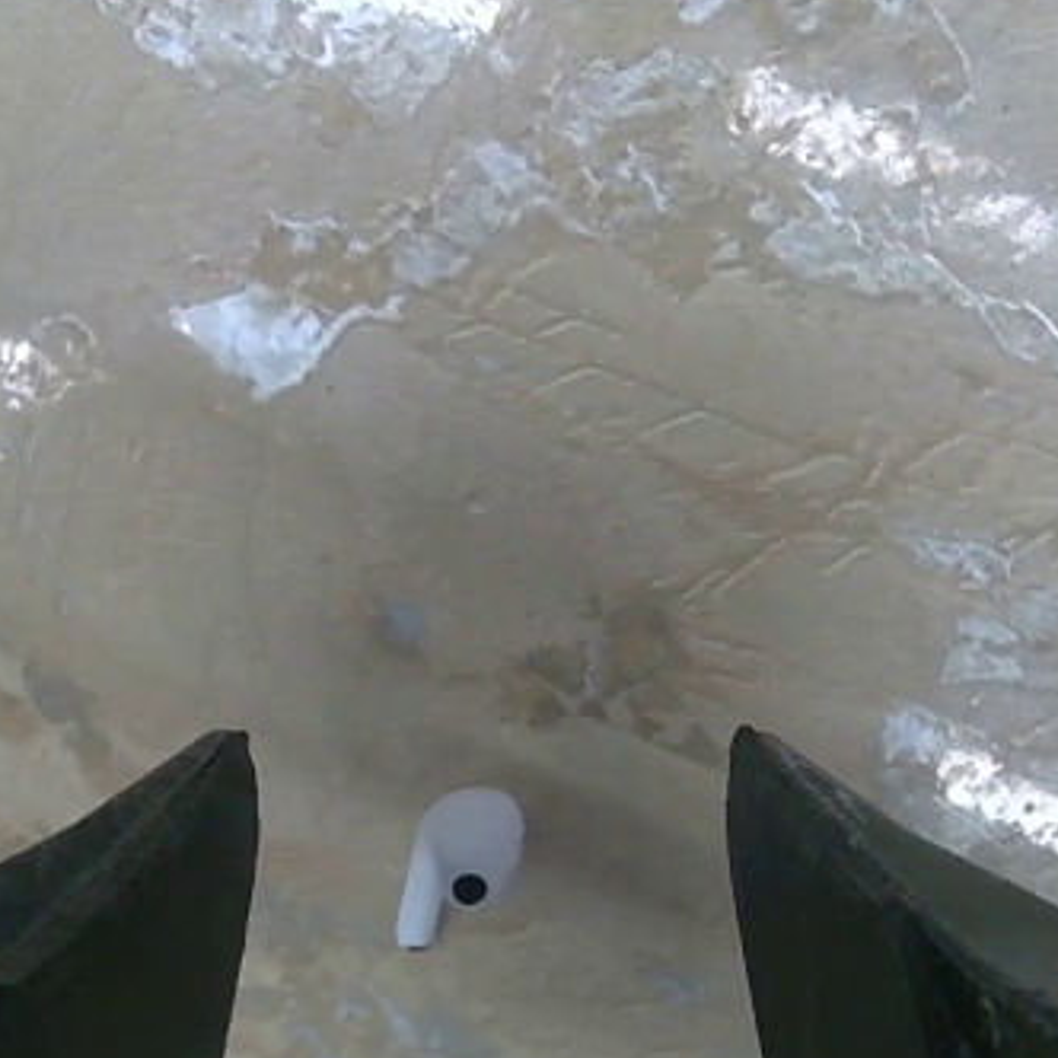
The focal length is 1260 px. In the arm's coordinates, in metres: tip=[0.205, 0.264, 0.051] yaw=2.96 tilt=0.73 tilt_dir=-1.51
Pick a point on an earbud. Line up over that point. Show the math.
Earbud: pixel (470, 830)
Spot straight below the gripper: (546, 683)
Error right in the image ≈ -0.012 m
Error up in the image ≈ -0.025 m
Image right, in the arm's axes = (cos(yaw), sin(yaw)) = (cos(2.96), sin(2.96)) = (-0.984, 0.181)
Image up, in the arm's axes = (-sin(yaw), cos(yaw)) = (-0.181, -0.984)
Move = error right × image right + error up × image up = -0.012 × (-0.984, 0.181) + (-0.025) × (-0.181, -0.984) = (0.016, 0.022) m
Target = tip + move = (0.205, 0.264) + (0.016, 0.022) = (0.221, 0.286) m
Length of the move = √(0.016² + 0.022²) = 0.027 m
Lined up before moving (within 0.02 m)? 0.027 ≥ 0.02, so no
